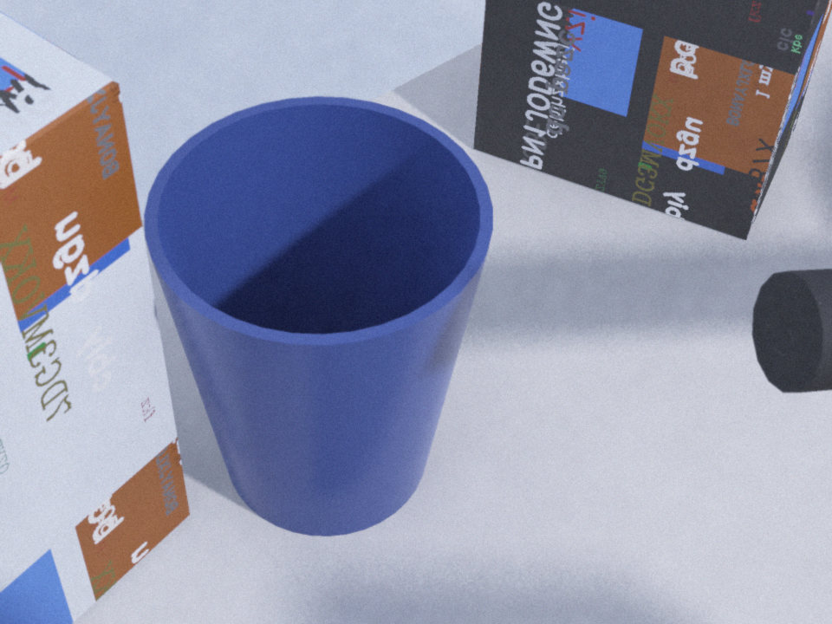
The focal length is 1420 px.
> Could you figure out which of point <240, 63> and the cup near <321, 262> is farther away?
Farther: point <240, 63>
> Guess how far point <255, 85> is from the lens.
It's 67.7 inches away.
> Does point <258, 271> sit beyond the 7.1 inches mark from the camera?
Yes
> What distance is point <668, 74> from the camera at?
I'd say 16.6 inches.
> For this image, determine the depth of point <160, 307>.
Somewhere near 16.9 inches.
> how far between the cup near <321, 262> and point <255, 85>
~54.0 inches
